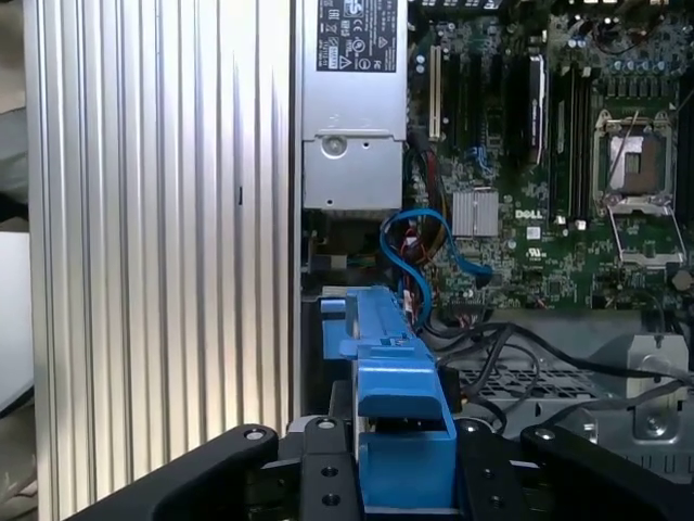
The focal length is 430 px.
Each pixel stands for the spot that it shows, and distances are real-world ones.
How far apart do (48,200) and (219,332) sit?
0.23 m

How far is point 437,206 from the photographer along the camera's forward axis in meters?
0.35

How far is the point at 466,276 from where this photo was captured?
0.42m

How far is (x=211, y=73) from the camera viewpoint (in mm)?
433

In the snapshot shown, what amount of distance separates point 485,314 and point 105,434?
0.41 meters

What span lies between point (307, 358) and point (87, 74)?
0.38 m

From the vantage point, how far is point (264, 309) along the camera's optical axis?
44.2 cm

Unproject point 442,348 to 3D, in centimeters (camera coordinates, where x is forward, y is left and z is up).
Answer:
(42.8, -9.6, -8.2)

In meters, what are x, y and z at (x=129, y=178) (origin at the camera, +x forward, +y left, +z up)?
(0.433, 0.220, 0.089)

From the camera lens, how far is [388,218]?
0.32m

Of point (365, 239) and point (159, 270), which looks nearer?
point (365, 239)

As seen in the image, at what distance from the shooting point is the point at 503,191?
414mm

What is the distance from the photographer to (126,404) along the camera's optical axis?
443 mm

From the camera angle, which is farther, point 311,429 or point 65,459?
point 65,459

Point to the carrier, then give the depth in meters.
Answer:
[400,430], 0.103 meters

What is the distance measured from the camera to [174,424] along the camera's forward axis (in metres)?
0.44

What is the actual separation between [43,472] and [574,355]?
1.857ft

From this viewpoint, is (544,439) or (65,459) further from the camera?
(65,459)
